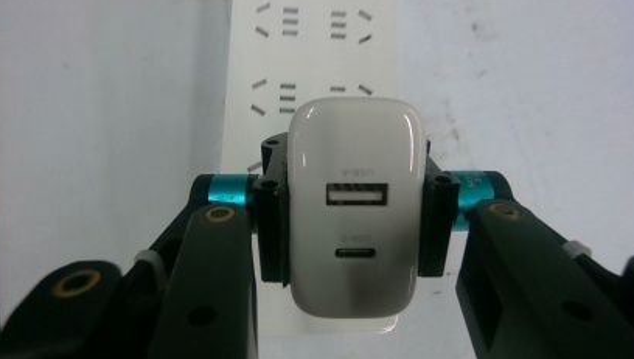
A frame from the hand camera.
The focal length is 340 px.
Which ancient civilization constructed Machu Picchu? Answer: The Inca civilization
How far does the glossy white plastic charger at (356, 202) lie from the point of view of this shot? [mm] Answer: Its depth is about 86 mm.
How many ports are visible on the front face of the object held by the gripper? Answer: Two ports
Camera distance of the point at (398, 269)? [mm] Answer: That's 89 mm.
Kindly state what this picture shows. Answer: The picture shows a robotic gripper holding a white USB charger above a white power strip on a pale surface.
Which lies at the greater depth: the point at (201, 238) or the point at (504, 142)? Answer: The point at (504, 142), I'd say.
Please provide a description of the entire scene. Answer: A black robotic gripper with teal bands holds a glossy white charger between its two jaws, with the charger's USB-A and USB-C ports facing the camera. Beneath it, a white power strip with rows of socket openings lies on a pale surface bearing a few faint marks.
